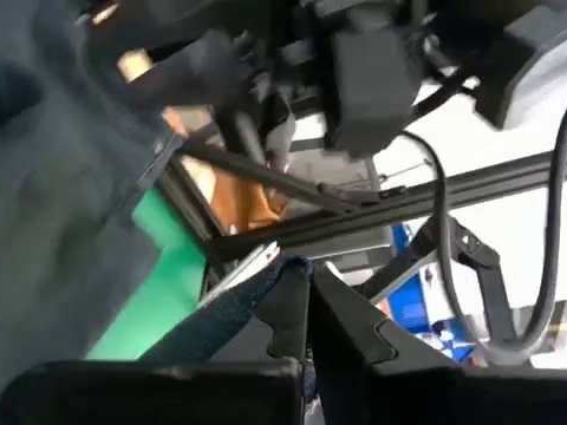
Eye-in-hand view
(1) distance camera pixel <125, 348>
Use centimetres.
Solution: roughly 34.7 cm
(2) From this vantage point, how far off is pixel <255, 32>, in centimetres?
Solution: roughly 20.2 cm
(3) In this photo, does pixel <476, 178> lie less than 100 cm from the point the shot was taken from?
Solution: yes
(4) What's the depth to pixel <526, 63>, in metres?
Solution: roughly 0.166 m
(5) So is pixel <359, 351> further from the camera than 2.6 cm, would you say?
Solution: yes
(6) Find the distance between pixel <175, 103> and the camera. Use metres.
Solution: roughly 0.224 m
